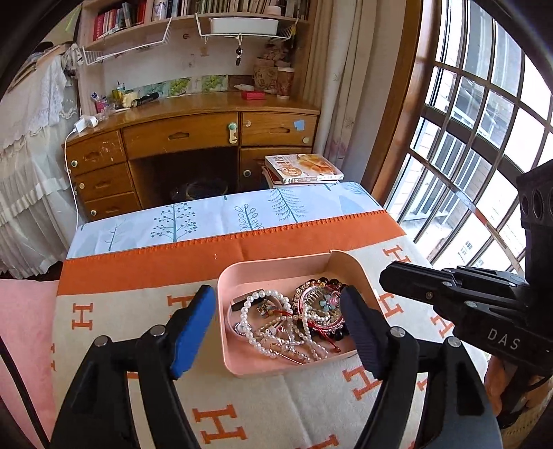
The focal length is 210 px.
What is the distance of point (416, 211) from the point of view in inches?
29.31

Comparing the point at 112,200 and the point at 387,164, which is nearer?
the point at 387,164

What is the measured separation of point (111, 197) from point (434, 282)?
1.128 meters

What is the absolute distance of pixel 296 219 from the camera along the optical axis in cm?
37.5

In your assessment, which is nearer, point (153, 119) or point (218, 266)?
point (218, 266)

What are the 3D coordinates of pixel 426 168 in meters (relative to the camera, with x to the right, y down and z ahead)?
(0.548, -0.241, 0.600)

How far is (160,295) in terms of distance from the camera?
0.804ft

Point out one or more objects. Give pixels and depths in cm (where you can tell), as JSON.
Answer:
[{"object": "pink tray", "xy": [276, 267], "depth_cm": 26.2}, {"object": "pearl bracelet", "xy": [266, 304]}, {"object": "desk", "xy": [194, 135], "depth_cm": 73.5}, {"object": "jewelry", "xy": [294, 317], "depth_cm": 21.8}, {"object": "tablecloth", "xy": [214, 215], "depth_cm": 36.4}, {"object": "flower hair comb", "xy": [316, 300], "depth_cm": 24.6}]

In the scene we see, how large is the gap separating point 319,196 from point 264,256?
7.76 inches

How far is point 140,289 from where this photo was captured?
0.246m

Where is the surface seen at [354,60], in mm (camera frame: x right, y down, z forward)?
(319, -700, 593)

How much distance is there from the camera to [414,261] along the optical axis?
326 millimetres

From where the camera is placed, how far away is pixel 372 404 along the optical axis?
16.8cm

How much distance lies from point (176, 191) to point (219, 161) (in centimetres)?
30.0

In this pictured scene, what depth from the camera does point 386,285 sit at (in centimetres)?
12.5

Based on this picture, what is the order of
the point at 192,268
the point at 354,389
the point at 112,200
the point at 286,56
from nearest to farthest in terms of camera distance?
the point at 354,389 → the point at 192,268 → the point at 112,200 → the point at 286,56

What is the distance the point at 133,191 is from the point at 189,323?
3.227 ft

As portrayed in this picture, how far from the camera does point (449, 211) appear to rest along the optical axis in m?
0.558
